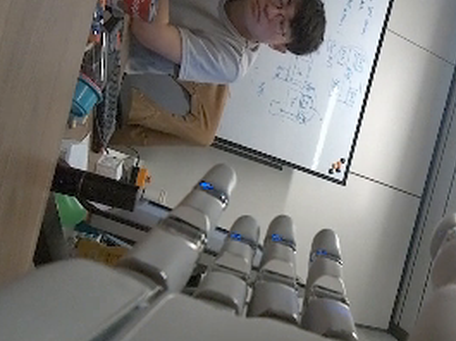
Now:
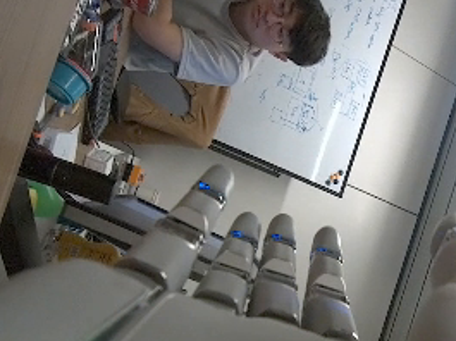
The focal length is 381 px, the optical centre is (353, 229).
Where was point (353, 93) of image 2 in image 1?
[350, 80]
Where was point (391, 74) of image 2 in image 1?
[387, 58]
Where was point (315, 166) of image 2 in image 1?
[316, 156]
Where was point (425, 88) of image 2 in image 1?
[422, 69]
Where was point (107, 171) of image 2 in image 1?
[118, 176]
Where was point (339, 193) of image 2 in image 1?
[342, 181]
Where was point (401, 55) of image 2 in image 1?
[396, 38]
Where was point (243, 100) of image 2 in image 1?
[242, 95]
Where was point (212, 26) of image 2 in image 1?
[209, 25]
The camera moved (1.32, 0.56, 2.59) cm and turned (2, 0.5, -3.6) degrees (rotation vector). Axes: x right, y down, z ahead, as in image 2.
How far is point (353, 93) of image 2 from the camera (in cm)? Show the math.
Same point in image 1: (350, 80)
Lens distortion: small, but non-square pixels can throw off triangulation
Depth by eye ≈ 208.2 cm
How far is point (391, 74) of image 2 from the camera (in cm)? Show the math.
Same point in image 1: (387, 58)
Lens distortion: small, but non-square pixels can throw off triangulation
Depth by eye ≈ 241.5 cm
